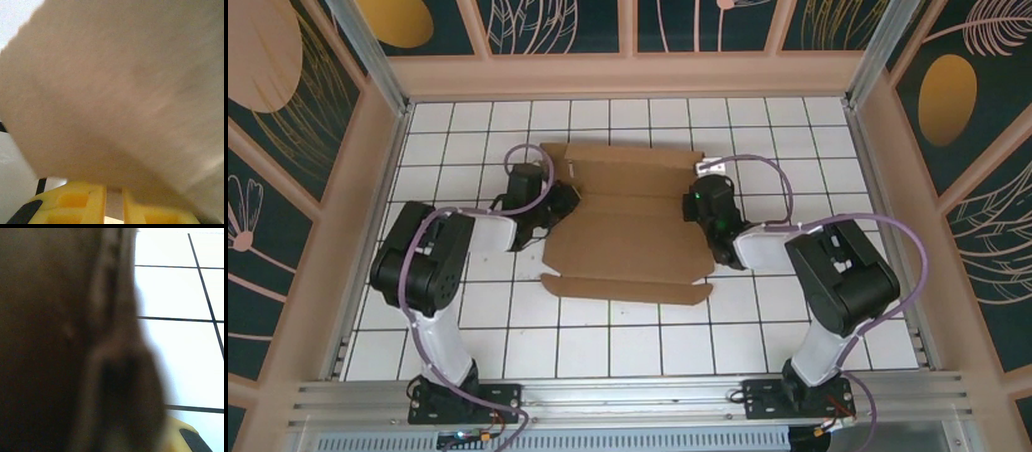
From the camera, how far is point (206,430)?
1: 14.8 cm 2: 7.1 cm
1
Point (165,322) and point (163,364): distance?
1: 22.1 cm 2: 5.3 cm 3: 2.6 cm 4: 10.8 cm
2
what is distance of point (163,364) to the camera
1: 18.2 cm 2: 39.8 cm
1
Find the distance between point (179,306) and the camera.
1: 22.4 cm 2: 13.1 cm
1
